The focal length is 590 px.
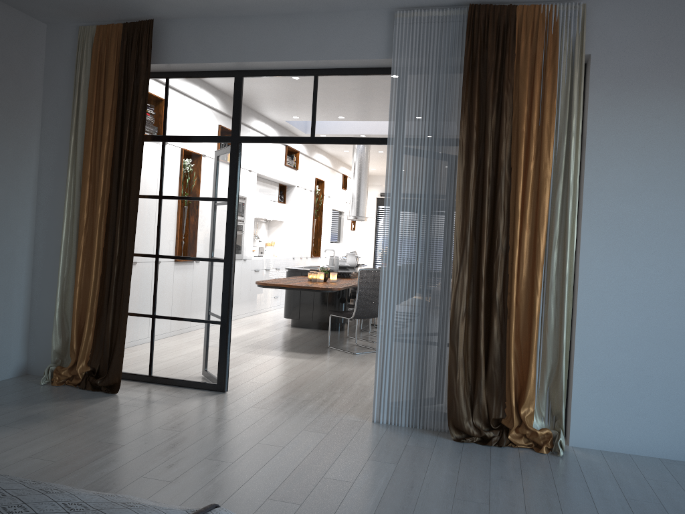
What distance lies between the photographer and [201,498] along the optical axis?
2946mm

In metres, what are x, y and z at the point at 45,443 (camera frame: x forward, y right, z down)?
(3.57, -1.79, 1.21)

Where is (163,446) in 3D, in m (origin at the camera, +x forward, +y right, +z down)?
(3.64, -1.10, 1.25)

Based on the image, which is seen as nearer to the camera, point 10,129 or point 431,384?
point 431,384

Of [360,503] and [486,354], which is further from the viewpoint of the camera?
[486,354]

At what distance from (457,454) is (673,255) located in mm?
1941

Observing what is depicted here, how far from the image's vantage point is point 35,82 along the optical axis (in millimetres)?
5126

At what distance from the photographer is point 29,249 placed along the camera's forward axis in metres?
5.17

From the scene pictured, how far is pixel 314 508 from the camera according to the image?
290 centimetres

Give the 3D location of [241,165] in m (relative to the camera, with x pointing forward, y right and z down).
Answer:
(9.28, -1.58, -1.19)

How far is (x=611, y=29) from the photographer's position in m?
4.06

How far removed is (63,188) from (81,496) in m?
3.86

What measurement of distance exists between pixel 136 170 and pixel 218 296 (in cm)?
122

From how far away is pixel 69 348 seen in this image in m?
5.06

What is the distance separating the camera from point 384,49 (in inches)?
175

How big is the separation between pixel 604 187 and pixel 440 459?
6.96 feet

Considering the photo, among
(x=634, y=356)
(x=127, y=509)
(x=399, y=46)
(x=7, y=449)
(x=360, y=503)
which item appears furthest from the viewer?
(x=399, y=46)

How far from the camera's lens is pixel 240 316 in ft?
31.3

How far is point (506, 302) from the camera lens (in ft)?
13.5

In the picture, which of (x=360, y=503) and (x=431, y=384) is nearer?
(x=360, y=503)

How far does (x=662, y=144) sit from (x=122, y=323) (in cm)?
418

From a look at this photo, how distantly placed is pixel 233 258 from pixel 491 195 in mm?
2157

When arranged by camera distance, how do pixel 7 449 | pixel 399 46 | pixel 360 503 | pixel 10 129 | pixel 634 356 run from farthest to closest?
pixel 10 129
pixel 399 46
pixel 634 356
pixel 7 449
pixel 360 503
